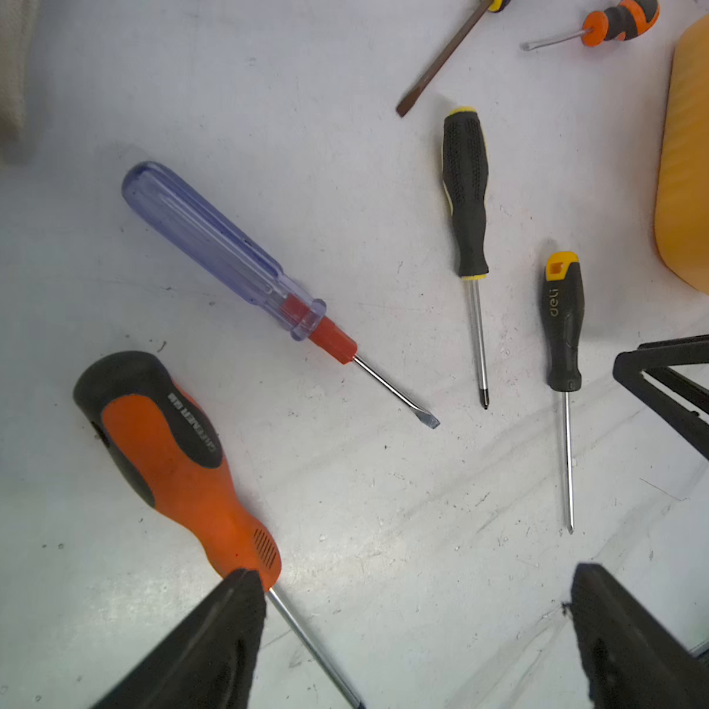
Q: lateral offset of the orange-handled screwdriver seen at <175, 468> from the end effector's fingertips. Use cm.
Left: 7.6 cm.
How much reach is still needed along the approach axis to get level with the orange-handled screwdriver seen at <175, 468> in cm?
4.0 cm.
